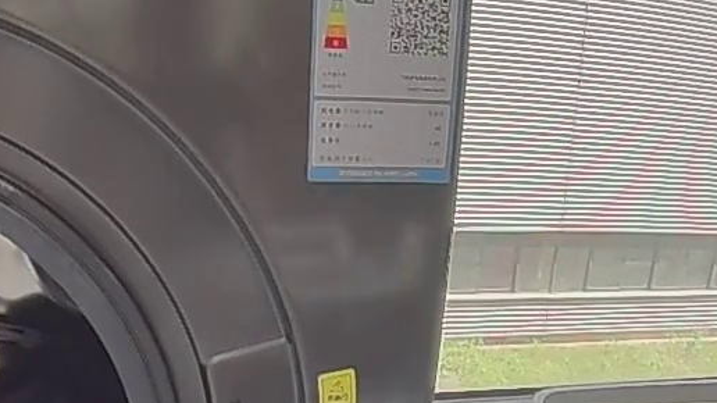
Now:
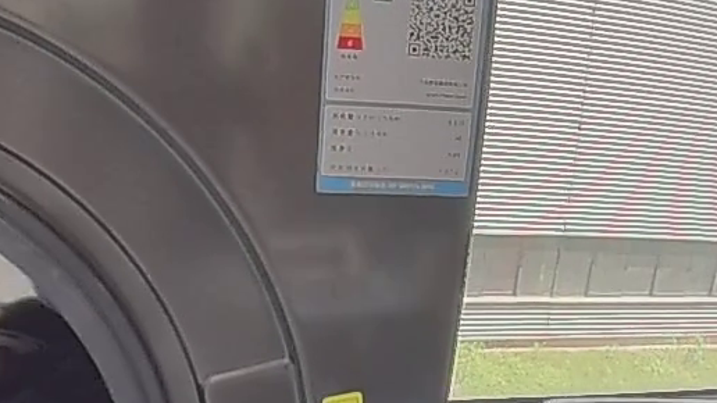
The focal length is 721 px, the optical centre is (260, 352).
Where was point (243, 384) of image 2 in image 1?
[243, 363]
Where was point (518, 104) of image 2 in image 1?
[513, 100]
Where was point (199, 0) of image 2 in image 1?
[195, 6]
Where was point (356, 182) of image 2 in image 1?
[344, 171]
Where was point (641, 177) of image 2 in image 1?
[634, 170]
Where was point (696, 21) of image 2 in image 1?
[686, 16]
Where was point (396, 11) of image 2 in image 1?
[378, 13]
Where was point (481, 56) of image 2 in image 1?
[458, 51]
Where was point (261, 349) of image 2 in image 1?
[259, 330]
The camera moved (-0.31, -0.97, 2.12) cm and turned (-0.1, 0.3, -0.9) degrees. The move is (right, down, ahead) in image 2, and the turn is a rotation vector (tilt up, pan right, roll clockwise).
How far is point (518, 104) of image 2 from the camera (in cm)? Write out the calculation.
Match in image 1: (513, 100)
Lens distortion: too large to triangulate
Depth ~ 107.5 cm
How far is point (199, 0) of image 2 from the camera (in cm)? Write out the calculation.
Match in image 1: (195, 6)
Lens distortion: too large to triangulate
Depth ~ 25.8 cm
